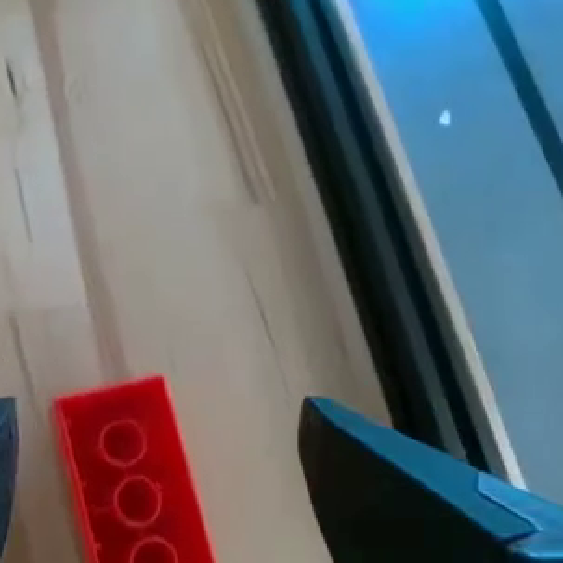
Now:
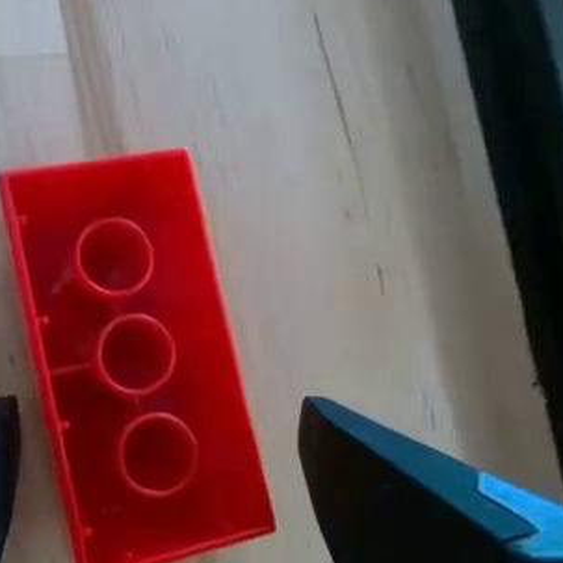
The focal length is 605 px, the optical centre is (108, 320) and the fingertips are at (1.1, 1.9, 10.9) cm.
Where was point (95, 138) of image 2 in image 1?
[107, 358]
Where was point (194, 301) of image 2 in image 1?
[171, 468]
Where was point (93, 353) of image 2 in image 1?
[112, 500]
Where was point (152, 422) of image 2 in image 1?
[150, 544]
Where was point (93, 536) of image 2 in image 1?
out of view
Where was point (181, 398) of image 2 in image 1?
[166, 528]
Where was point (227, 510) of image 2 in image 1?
out of view
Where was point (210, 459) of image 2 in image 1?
out of view
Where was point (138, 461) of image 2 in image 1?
out of view
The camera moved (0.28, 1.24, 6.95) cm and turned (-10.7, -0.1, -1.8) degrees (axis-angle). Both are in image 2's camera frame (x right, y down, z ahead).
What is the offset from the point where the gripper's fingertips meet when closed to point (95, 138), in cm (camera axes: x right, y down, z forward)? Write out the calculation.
Match in image 1: (107, 358)
Lens distortion: small
Corrected for the turn = (107, 358) rotated by (10.7, 0.1, 1.8) degrees = (109, 245)
Parallax in y = 245 - 138 = 107 px
Pixels from centre = 245 - 320 = -75 px
Depth = (focal length × move down - pixels from centre × move ahead) / parallax = (605 × 1.24 - (-75) × 6.95) / 107 = (750.2 - (-521.25)) / 107 = 1271.45 / 107 = 11.9 cm
Right of the camera = (x - centre x) × depth / focal length = (95 - 108) × 11.9 / 605 = -0.3 cm
Down from the camera = (y - centre y) × depth / focal length = (138 - 320) × 11.9 / 605 = -3.6 cm
Offset = (right, down, depth) - fingertips = (-0.3, -3.6, 11.9) - (1.1, 1.9, 10.9) = (-1.4, -5.5, 1.0) cm
If I closed now, would that point be between the fingertips? no
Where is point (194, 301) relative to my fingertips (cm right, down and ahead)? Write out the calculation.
Match in image 1: (171, 468)
Lens distortion: small
Corrected for the turn = (171, 468) rotated by (10.7, 0.1, 1.8) degrees = (168, 354)
Parallax in y = 354 - 301 = 53 px
Pixels from centre = 354 - 320 = 34 px
Depth = (focal length × move down - pixels from centre × move ahead) / parallax = (605 × 1.24 - 34 × 6.95) / 53 = (750.2 - 236.3) / 53 = 513.9 / 53 = 9.7 cm
Right of the camera = (x - centre x) × depth / focal length = (194 - 108) × 9.7 / 605 = 1.4 cm
Down from the camera = (y - centre y) × depth / focal length = (301 - 320) × 9.7 / 605 = -0.3 cm
Offset = (right, down, depth) - fingertips = (1.4, -0.3, 9.7) - (1.1, 1.9, 10.9) = (0.3, -2.2, -1.2) cm
If I closed now, would that point be between the fingertips? no
